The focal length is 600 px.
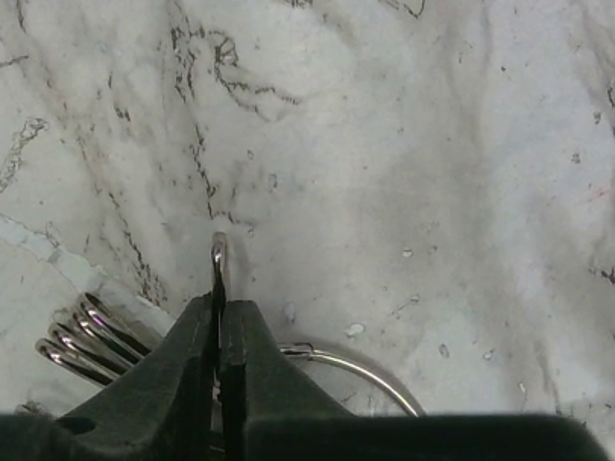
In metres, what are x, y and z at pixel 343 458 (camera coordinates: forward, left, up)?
(0.033, -0.002, -0.012)

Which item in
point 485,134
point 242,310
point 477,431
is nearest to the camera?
point 477,431

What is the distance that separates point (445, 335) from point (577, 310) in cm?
3.4

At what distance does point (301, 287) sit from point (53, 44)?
0.09 meters

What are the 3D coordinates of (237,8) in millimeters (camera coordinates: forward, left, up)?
(143, 17, 54)

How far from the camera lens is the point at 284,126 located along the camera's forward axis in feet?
0.48

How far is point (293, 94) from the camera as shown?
0.482 feet

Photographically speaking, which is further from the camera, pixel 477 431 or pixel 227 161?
pixel 227 161

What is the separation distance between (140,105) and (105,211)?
2.8 cm

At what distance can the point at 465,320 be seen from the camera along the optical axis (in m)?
0.16

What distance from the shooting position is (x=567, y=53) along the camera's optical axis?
0.498 ft

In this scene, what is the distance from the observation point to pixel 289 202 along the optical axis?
15.0 centimetres

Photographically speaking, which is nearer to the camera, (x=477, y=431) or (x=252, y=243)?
(x=477, y=431)

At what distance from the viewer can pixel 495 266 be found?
0.513ft

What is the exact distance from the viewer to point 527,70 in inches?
5.96

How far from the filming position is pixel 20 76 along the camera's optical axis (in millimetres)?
141

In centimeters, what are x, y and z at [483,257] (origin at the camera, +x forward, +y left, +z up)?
(15.6, -4.4, -0.7)

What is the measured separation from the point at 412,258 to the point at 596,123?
0.06 meters

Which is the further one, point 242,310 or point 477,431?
point 242,310

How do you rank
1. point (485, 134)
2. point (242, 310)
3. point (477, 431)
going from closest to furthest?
point (477, 431) < point (242, 310) < point (485, 134)

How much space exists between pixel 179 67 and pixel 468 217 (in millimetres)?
81

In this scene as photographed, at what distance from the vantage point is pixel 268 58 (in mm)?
145

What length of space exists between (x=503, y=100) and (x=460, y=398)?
7.6cm
